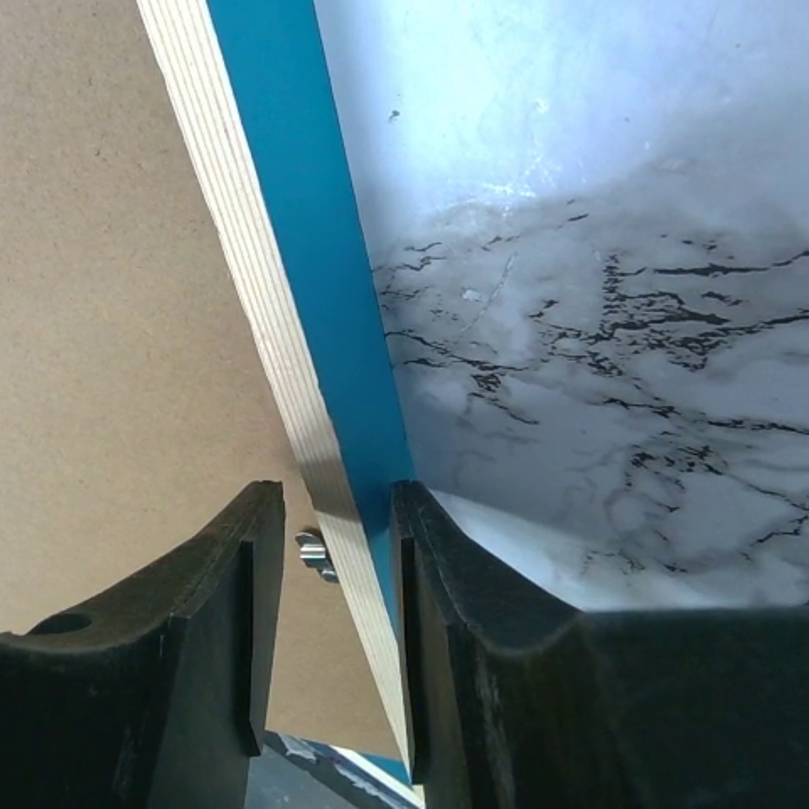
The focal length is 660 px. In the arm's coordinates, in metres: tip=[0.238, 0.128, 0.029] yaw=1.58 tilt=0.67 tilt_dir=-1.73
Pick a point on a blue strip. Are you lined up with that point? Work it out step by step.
Blue strip: at (270, 41)
Spot straight below the gripper: (336, 495)
Offset right in the image: about -0.013 m
Offset up in the image: about 0.090 m
Image right, in the arm's axes = (cos(yaw), sin(yaw)) = (cos(1.58), sin(1.58)) = (-0.009, 1.000)
Image up, in the arm's axes = (-sin(yaw), cos(yaw)) = (-1.000, -0.009)
Move = offset right * image right + offset up * image up = -0.013 * (-0.009, 1.000) + 0.090 * (-1.000, -0.009) = (-0.090, -0.014) m
New position = tip + move = (0.238, 0.128) + (-0.090, -0.014) = (0.148, 0.114) m
Distance to move = sqrt((-0.090)^2 + (-0.014)^2) = 0.091 m
Lined up (within 0.02 m)? 0.091 >= 0.02, so no
